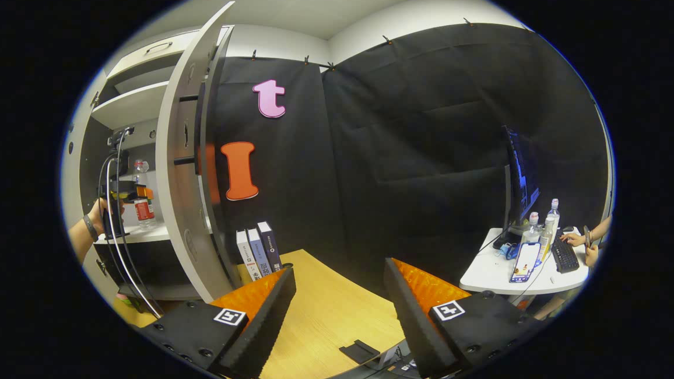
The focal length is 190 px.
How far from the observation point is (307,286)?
59.6 centimetres

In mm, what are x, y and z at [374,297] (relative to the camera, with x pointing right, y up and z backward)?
(121, -387, -492)

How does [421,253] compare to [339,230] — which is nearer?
[421,253]

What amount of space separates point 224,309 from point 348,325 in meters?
0.470

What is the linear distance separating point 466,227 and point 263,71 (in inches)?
58.51

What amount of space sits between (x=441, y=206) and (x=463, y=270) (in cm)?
42.4

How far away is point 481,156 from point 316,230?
3.152ft

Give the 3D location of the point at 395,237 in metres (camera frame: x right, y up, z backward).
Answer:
(0.313, -0.288, -0.931)

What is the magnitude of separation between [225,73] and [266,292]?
1203 millimetres

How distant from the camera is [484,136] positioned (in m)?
0.618

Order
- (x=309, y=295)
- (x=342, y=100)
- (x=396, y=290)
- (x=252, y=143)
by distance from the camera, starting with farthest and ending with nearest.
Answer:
(x=342, y=100) > (x=252, y=143) > (x=309, y=295) > (x=396, y=290)

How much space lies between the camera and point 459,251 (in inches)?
28.81

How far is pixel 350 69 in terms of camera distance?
999mm

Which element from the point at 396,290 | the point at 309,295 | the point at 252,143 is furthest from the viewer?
the point at 252,143

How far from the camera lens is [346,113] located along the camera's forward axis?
3.410 feet

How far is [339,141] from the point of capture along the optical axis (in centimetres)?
107.4

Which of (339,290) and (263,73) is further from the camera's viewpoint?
(263,73)

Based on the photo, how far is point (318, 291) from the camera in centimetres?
55.8

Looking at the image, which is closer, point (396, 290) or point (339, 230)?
point (396, 290)

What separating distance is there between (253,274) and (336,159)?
0.830 meters

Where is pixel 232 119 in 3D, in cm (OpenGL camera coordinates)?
(-52.9, 40.6, -78.0)

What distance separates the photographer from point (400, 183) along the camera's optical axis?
0.897 metres

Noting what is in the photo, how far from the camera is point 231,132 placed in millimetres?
777
